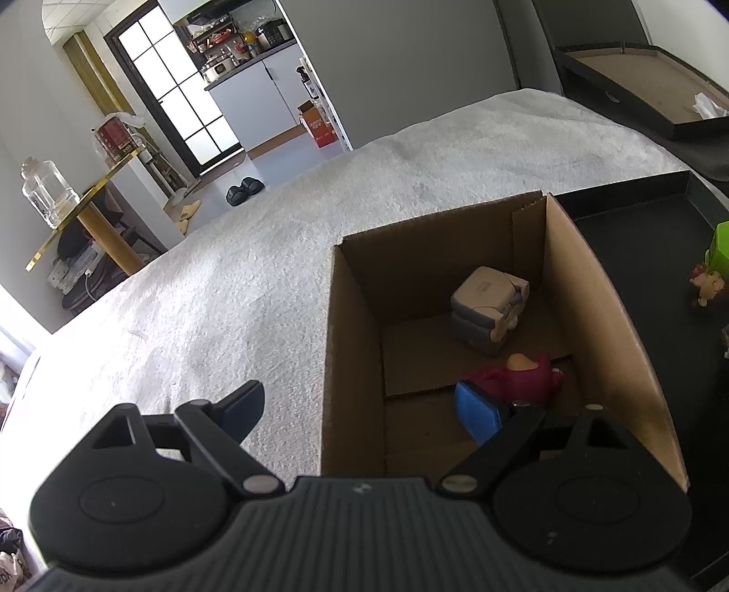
1. Is it the case that point 369,401 is closer to the camera than point 507,43?
yes
2. Tell which is farther away: point 371,442 or point 496,474.
point 371,442
3. Estimate depth: point 533,342. Measure in centimetres.
21.5
